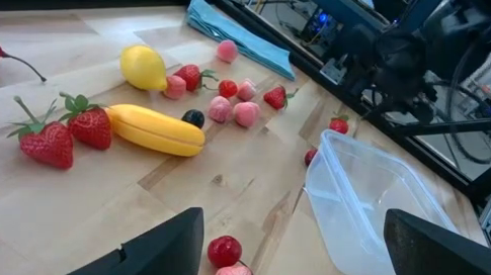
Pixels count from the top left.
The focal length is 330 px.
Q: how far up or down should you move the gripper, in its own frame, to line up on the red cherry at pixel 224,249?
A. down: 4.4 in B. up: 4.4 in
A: A
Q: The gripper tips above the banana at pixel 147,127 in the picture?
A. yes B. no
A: B
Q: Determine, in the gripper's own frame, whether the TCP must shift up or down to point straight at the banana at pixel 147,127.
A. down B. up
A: A
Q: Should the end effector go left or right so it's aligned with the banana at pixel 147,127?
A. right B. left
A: B
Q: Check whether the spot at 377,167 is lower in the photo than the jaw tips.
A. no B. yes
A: A
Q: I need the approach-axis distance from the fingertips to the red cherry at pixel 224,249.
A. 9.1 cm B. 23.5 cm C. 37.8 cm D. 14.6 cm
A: D
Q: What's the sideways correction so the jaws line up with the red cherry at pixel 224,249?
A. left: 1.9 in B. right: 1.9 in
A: A
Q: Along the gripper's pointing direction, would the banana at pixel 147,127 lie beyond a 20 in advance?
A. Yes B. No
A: B
